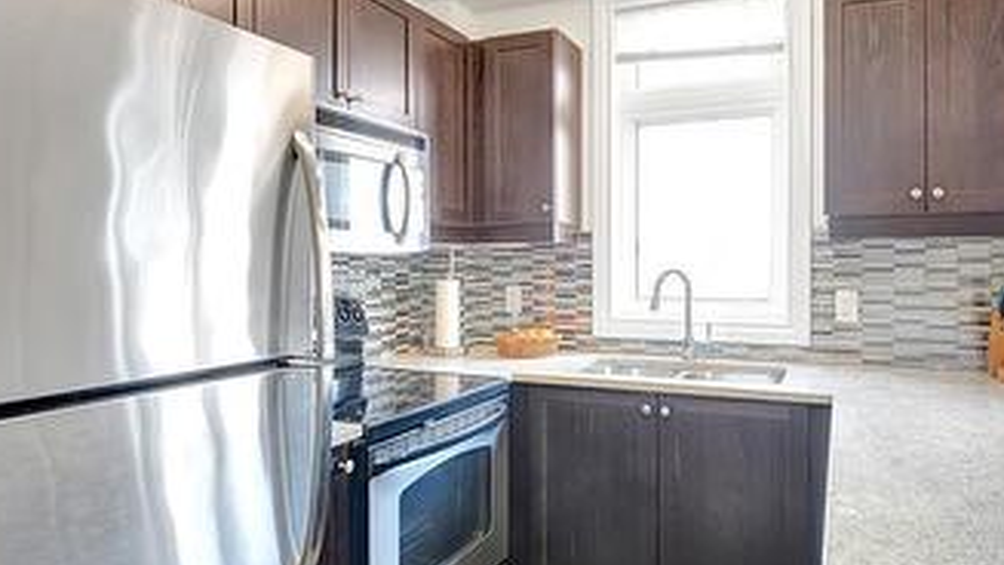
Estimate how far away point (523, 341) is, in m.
2.918
